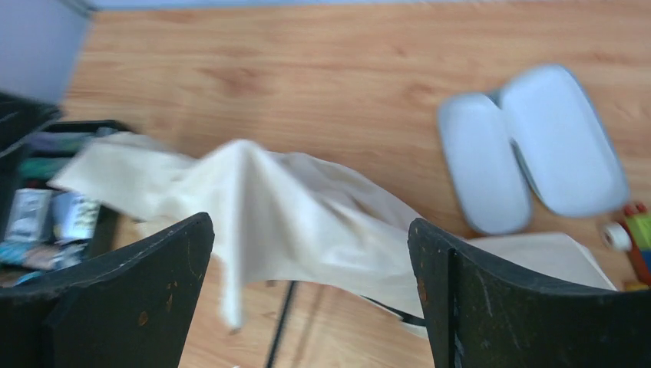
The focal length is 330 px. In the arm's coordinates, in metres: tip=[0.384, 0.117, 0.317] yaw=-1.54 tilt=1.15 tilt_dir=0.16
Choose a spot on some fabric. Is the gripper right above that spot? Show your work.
Fabric: at (340, 212)
Where the gripper would land: (355, 240)
Gap right in the image ≈ -0.010 m
Gap up in the image ≈ 0.022 m
Image right, in the arm's axes = (cos(yaw), sin(yaw)) = (cos(-1.54), sin(-1.54)) = (0.031, -1.000)
Image up, in the arm's axes = (-sin(yaw), cos(yaw)) = (1.000, 0.031)
Move = gap right × image right + gap up × image up = -0.010 × (0.031, -1.000) + 0.022 × (1.000, 0.031) = (0.022, 0.011) m
New position = tip + move = (0.384, 0.117) + (0.022, 0.011) = (0.406, 0.128) m
Length of the move = √(0.022² + 0.011²) = 0.025 m
Lined up (within 0.02 m)? 0.025 ≥ 0.02, so no
